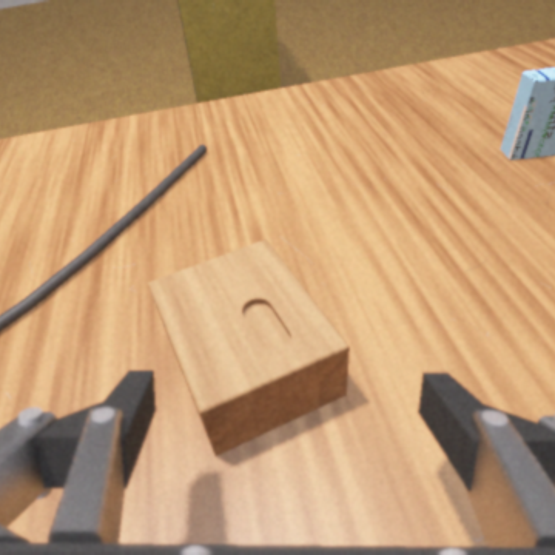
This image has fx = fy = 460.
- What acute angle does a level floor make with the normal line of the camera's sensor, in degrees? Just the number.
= 44
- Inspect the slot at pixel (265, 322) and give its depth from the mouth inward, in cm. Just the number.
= 0.3
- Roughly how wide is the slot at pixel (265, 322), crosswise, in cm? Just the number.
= 1.1
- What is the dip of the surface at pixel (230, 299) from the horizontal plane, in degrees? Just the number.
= 0
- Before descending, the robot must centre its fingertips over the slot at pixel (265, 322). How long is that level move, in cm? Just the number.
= 3.4
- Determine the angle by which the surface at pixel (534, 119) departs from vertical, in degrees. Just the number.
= 0
